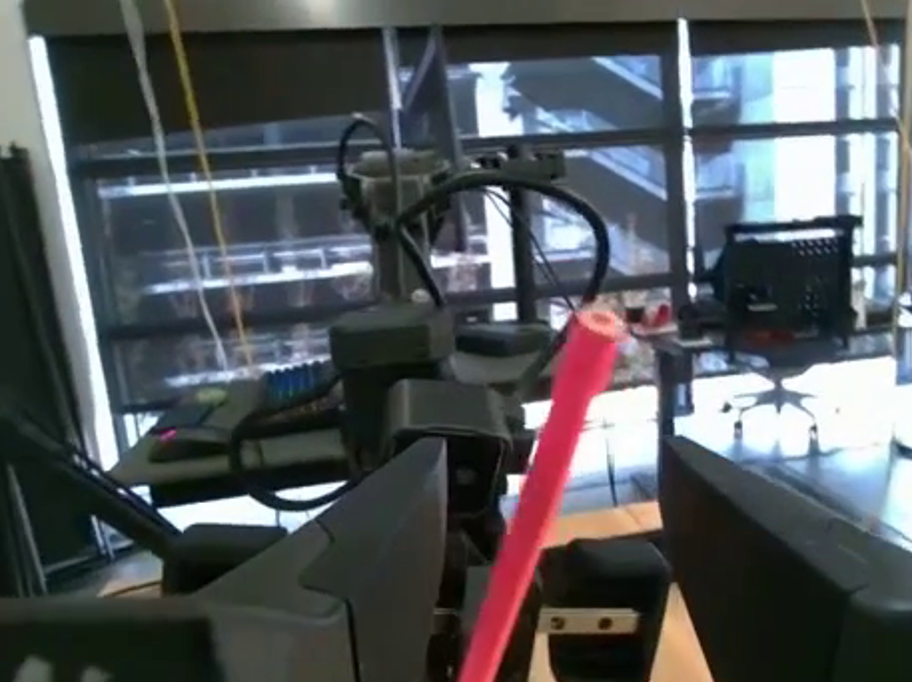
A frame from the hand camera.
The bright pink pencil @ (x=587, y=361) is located 1.8 cm from the end effector's fingertips.
